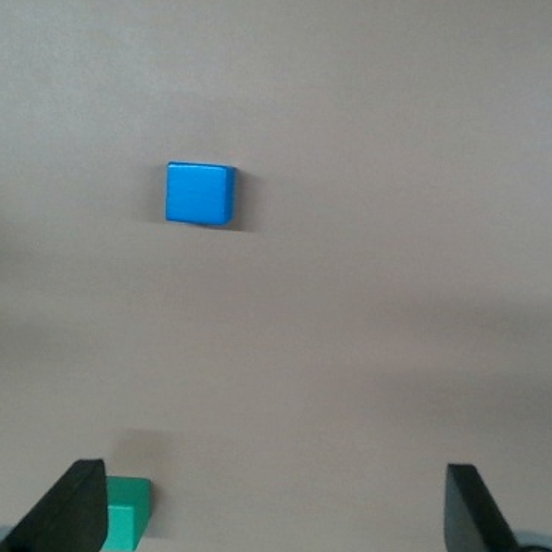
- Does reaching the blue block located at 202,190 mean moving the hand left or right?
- left
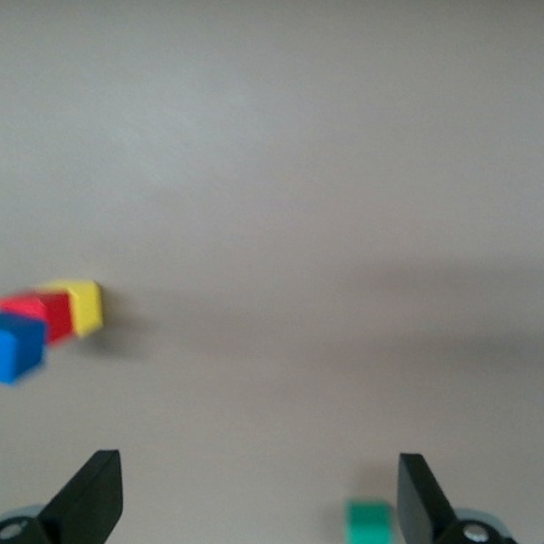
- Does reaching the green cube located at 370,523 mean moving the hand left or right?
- right
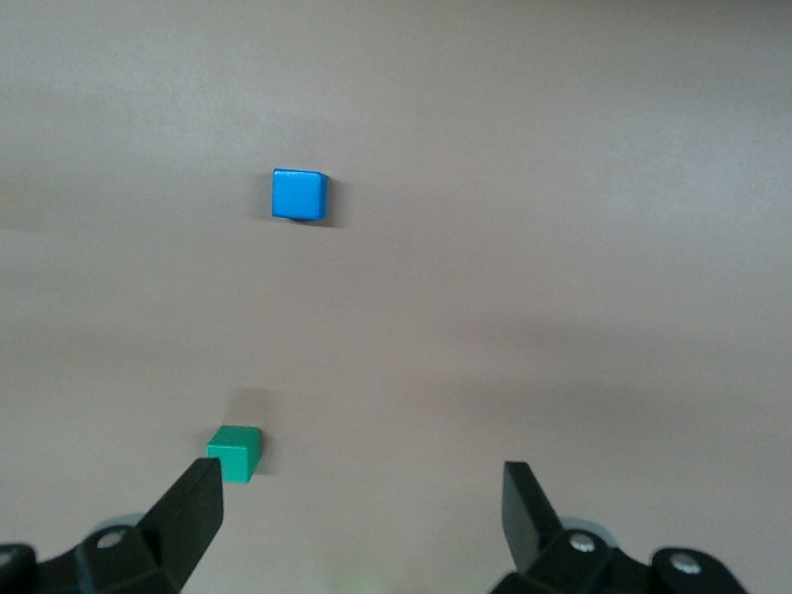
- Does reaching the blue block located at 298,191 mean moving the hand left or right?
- left
